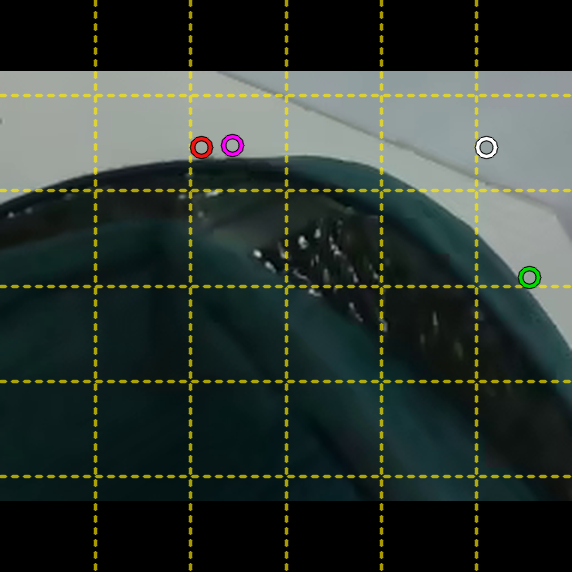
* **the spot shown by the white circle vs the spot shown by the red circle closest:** The spot shown by the red circle
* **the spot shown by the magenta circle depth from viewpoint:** 61.7 cm
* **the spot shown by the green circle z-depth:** 89.3 cm
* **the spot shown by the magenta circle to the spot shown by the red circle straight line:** 2.7 cm
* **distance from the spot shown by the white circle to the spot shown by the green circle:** 10.8 cm
